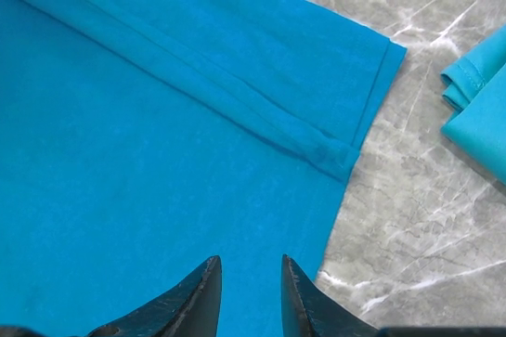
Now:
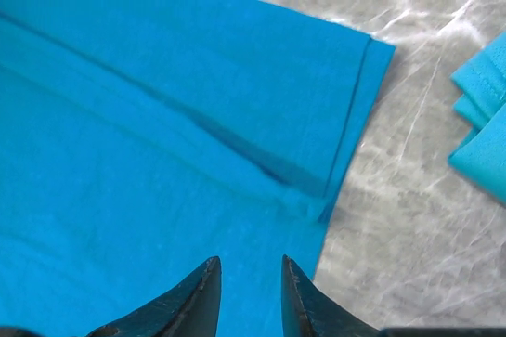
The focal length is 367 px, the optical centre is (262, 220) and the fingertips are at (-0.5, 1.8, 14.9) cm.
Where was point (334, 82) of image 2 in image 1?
[362, 68]
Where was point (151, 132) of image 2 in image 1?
[202, 91]
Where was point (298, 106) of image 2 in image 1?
[331, 84]
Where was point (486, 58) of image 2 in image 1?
[466, 60]
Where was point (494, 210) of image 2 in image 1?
[469, 173]
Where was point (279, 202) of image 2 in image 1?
[309, 160]
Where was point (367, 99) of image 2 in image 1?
[385, 84]
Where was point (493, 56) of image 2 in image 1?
[471, 59]
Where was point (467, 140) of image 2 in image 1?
[454, 116]
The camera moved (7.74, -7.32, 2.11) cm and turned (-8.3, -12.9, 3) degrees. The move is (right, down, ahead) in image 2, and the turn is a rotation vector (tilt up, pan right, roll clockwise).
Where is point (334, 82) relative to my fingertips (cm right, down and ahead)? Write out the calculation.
In image 1: (362, 68)
Lens distortion: small
With the camera's turn undone = (362, 68) rotated by (8.3, 12.9, -3) degrees = (460, -26)
Shift in x = 460 - 334 = 126 px
Pixels from centre = 460 - 262 = 198 px
Depth = (focal length * move right - pixels from centre * move ahead) / shift = (367 * 7.74 - 198 * 2.11) / 126 = (2840.58 - 417.78) / 126 = 2422.8 / 126 = 19.2 cm
Right of the camera = (x - centre x) * depth / focal length = (334 - 262) * 19.2 / 367 = 3.8 cm
Down from the camera = (y - centre y) * depth / focal length = (82 - 220) * 19.2 / 367 = -7.2 cm
Offset = (right, down, depth) - fingertips = (3.8, -7.2, 19.2) - (-0.5, 1.8, 14.9) = (4.3, -9.0, 4.3) cm
Between the fingers? no
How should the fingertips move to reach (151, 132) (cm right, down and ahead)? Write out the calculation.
In image 1: (202, 91)
Lens distortion: small
With the camera's turn undone = (202, 91) rotated by (8.3, 12.9, -3) degrees = (276, 31)
Shift in x = 276 - 151 = 125 px
Pixels from centre = 276 - 262 = 14 px
Depth = (focal length * move right - pixels from centre * move ahead) / shift = (367 * 7.74 - 14 * 2.11) / 125 = (2840.58 - 29.54) / 125 = 2811.04 / 125 = 22.5 cm
Right of the camera = (x - centre x) * depth / focal length = (151 - 262) * 22.5 / 367 = -6.8 cm
Down from the camera = (y - centre y) * depth / focal length = (132 - 220) * 22.5 / 367 = -5.4 cm
Offset = (right, down, depth) - fingertips = (-6.8, -5.4, 22.5) - (-0.5, 1.8, 14.9) = (-6.3, -7.2, 7.6) cm
Between the fingers? no
